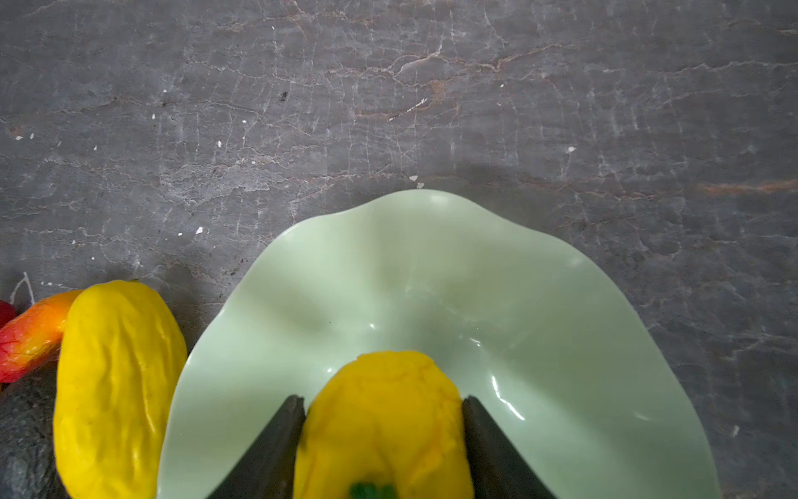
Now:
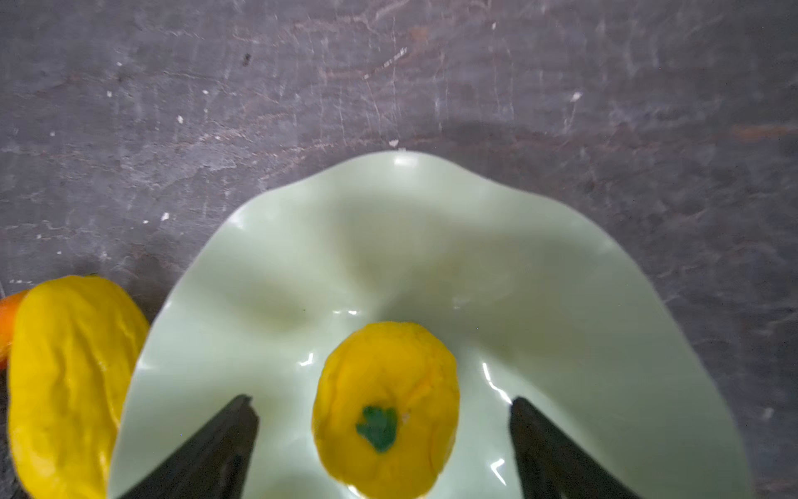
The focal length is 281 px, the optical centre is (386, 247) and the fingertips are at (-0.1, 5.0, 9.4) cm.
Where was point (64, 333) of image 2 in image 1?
[112, 333]
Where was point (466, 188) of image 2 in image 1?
[485, 225]
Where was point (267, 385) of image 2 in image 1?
[297, 388]
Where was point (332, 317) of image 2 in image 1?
[354, 329]
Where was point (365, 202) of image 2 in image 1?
[400, 231]
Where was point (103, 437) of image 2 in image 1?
[138, 433]
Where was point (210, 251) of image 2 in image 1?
[261, 266]
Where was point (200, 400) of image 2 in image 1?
[239, 400]
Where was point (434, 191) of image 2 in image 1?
[460, 226]
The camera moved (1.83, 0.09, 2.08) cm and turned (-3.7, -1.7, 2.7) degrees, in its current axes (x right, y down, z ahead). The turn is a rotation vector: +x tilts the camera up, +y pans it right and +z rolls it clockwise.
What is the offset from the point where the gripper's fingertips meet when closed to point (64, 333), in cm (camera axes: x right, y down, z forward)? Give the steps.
Same point in image 1: (112, 333)
Lens distortion: small
With the camera's turn undone = (112, 333) rotated by (3.7, 1.7, -2.7) degrees = (136, 323)
Disparity in x = 136 − 64 = 72 px
Pixels from centre = 136 − 386 = -250 px
Depth = (focal length × move right − pixels from centre × move ahead) / disparity = (281 × 1.83 − (-250) × 2.08) / 72 = (514.23 − (-520)) / 72 = 1034.23 / 72 = 14.4 cm
Right of the camera ≈ -16.5 cm
Down from the camera ≈ 4.1 cm
From the fingertips = (right, down, depth) − fingertips = (-16.5, 4.1, 14.4) − (-0.1, 5.0, 9.4) = (-16.4, -0.9, 5.0) cm
Is that point where the fingertips would close? no
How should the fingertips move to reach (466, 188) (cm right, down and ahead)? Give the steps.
Same point in image 1: (485, 225)
Lens distortion: small
With the camera's turn undone = (485, 225) rotated by (3.7, 1.7, -2.7) degrees = (494, 201)
Disparity in x = 494 − 466 = 28 px
Pixels from centre = 494 − 386 = 108 px
Depth = (focal length × move right − pixels from centre × move ahead) / disparity = (281 × 1.83 − 108 × 2.08) / 28 = (514.23 − 224.64) / 28 = 289.59 / 28 = 10.3 cm
Right of the camera ≈ 2.9 cm
Down from the camera ≈ -2.0 cm
From the fingertips = (right, down, depth) − fingertips = (2.9, -2.0, 10.3) − (-0.1, 5.0, 9.4) = (3.0, -7.0, 0.9) cm
Is that point where the fingertips would close? no
